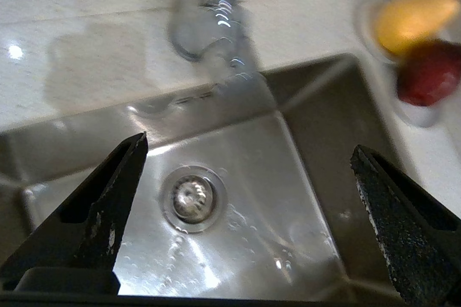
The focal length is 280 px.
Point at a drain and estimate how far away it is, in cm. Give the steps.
Location: (194, 199)
Opposite edges: (168, 221), (216, 174)
Span in pixels = sqrt((216 - 168)**2 + (221 - 174)**2) = 67 px
True span ~ 11.9 cm
Distance = focal length * true span / span in pixels = 280 * 11.9 / 67 = 49.7 cm
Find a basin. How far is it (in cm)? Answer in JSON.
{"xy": [260, 137], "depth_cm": 57.0}
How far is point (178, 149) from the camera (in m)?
0.515
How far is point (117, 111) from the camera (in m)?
0.285
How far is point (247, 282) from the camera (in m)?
0.490
